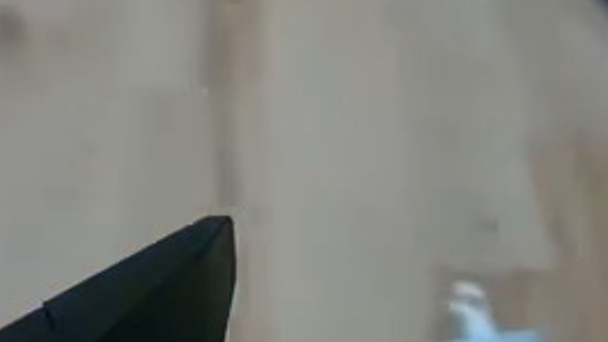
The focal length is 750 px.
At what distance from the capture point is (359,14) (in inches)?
10.22

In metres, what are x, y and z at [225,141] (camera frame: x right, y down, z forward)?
(-0.023, -0.009, 0.225)

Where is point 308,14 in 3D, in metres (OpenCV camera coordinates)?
(0.002, -0.054, 0.256)

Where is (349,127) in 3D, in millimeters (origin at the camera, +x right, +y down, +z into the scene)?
(15, -14, 233)

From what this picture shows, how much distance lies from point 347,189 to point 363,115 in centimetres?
2.8

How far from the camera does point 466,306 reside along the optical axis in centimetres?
20.6

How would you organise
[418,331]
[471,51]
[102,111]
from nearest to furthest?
[418,331] < [102,111] < [471,51]

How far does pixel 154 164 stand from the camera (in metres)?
0.217

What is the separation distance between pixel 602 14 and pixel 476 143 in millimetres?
91

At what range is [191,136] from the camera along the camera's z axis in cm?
22.4

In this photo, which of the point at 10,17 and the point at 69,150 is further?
the point at 10,17

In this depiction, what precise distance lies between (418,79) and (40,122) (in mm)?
118

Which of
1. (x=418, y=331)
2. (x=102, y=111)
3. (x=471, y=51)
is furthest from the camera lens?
(x=471, y=51)

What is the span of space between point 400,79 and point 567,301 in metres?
0.089

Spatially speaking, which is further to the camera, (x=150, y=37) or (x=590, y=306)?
(x=150, y=37)

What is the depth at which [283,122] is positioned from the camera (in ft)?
0.758

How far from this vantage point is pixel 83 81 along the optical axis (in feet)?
0.749

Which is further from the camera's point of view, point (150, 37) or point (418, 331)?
point (150, 37)

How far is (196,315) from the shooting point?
91 millimetres

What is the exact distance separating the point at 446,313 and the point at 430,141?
5.7cm

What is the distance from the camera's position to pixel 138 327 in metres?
0.077

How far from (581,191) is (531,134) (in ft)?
0.083

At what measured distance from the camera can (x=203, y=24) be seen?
24.7 cm
